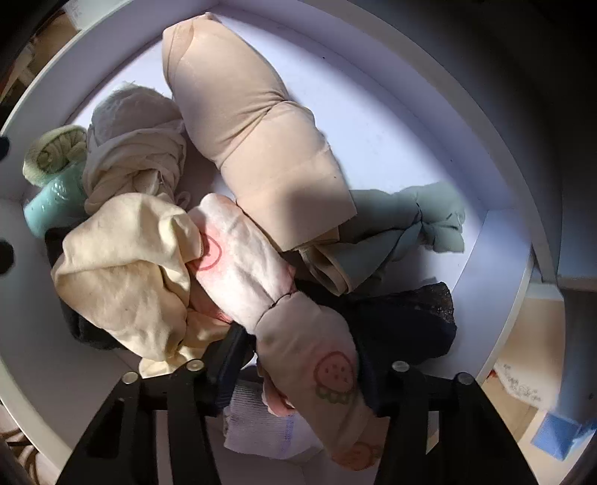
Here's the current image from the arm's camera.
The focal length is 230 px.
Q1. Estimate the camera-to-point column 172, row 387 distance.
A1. 2.3in

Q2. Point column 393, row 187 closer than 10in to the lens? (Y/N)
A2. Y

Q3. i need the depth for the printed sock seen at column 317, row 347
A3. 3.6in

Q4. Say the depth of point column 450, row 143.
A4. 7.4in

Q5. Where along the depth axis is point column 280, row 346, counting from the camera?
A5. 3.6in

